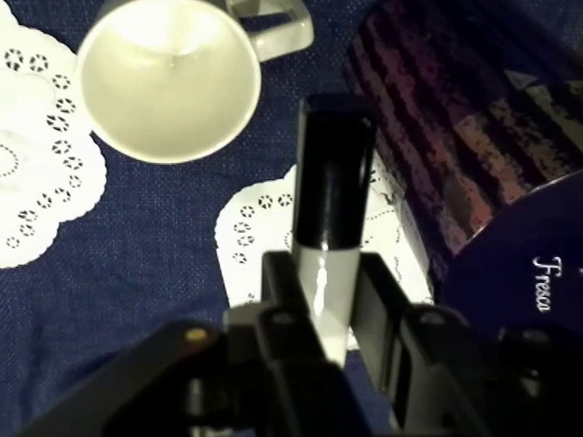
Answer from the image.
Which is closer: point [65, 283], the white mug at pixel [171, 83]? Should be the white mug at pixel [171, 83].
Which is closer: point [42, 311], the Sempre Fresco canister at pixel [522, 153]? Should be the Sempre Fresco canister at pixel [522, 153].
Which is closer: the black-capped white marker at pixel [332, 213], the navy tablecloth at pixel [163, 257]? Should be the black-capped white marker.
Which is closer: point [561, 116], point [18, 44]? Should be point [561, 116].
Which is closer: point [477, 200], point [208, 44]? Should be point [477, 200].
